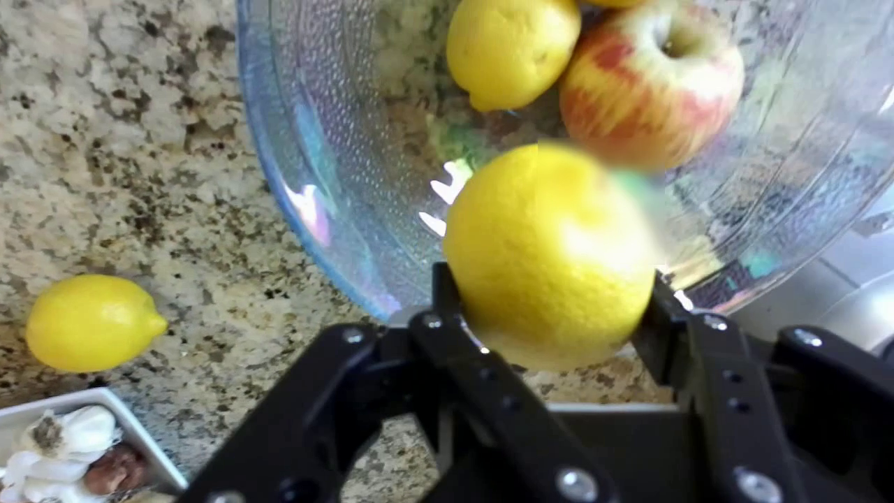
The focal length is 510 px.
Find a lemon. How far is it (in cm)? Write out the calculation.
Pixel: (94, 320)
Edges: (70, 278), (112, 366)
Size in the image = sqrt((112 - 70)^2 + (366 - 278)^2) = 98 px
Actual size: about 5.6 cm
Depth = focal length * actual size / size in the image = 510 * 5.6 / 98 = 29.1 cm
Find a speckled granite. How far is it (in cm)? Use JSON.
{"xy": [137, 201], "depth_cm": 30.3}
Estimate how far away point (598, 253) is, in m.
0.129
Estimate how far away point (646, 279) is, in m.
0.139
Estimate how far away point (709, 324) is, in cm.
12.4
